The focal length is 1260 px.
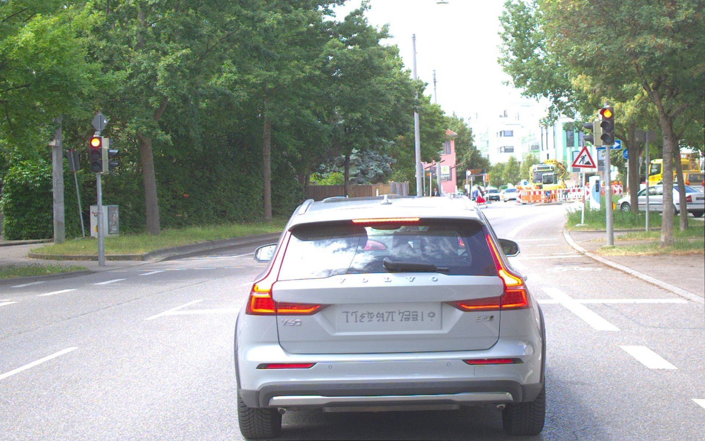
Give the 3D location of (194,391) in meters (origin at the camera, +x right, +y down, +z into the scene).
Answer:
(-1.23, 1.38, 9.93)

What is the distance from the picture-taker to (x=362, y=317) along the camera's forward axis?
6.88m

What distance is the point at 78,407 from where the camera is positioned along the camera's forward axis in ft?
31.0

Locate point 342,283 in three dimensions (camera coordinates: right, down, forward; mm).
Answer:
(-44, 370, 6905)

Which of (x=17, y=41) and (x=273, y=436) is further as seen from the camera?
(x=17, y=41)

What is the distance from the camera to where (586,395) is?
935 cm

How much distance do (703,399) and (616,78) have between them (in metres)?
19.3

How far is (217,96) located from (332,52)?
7.53m

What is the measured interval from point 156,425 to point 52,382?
2.65 m

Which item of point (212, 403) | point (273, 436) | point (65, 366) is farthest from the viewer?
point (65, 366)

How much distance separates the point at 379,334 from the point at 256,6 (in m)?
31.3

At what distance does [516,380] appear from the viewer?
6.82 m

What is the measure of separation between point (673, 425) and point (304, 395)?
9.27 ft

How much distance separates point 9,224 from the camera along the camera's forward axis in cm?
5109

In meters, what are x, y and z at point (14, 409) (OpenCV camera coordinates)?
(-2.52, 1.45, 9.45)

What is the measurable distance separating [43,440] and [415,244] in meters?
2.75

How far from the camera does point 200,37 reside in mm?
35782

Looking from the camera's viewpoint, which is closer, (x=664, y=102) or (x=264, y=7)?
(x=664, y=102)

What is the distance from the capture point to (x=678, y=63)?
80.5 feet

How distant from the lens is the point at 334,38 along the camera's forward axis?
5278 cm

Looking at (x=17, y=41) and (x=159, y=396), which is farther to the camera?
(x=17, y=41)

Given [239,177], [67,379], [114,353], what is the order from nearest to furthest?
[67,379]
[114,353]
[239,177]

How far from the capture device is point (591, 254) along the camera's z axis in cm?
2751
